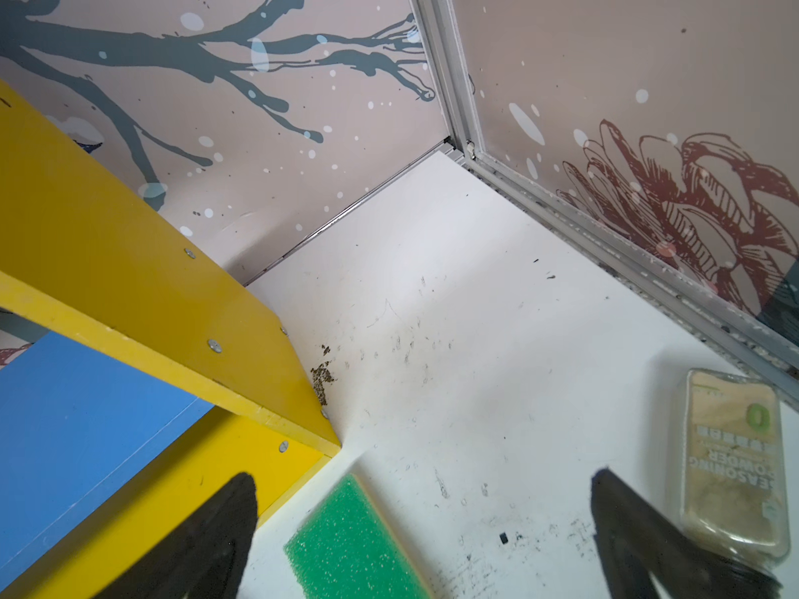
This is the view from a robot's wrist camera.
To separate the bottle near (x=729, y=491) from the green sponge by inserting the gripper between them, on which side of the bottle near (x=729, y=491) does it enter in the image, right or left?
left
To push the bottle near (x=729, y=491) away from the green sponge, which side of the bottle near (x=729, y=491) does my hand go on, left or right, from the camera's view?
left
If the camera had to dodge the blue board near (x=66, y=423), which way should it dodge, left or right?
right
